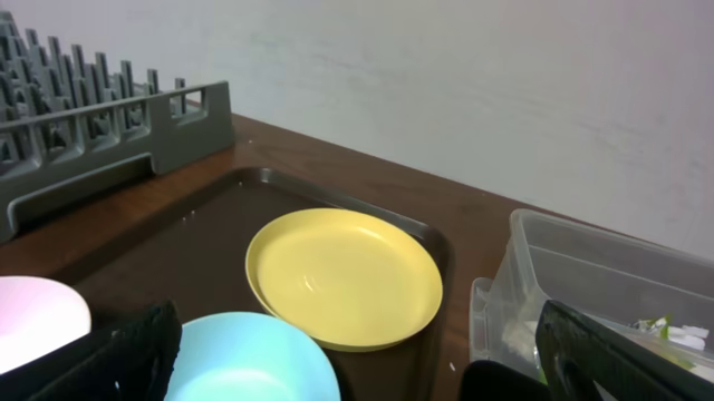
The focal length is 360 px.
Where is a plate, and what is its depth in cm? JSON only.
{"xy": [346, 279], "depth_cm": 35.1}
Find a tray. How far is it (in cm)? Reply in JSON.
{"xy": [176, 261], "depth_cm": 33.3}
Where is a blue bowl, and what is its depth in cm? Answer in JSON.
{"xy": [249, 358], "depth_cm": 24.3}
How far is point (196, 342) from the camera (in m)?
0.227
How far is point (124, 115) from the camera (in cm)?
39.4
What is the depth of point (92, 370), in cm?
6.5
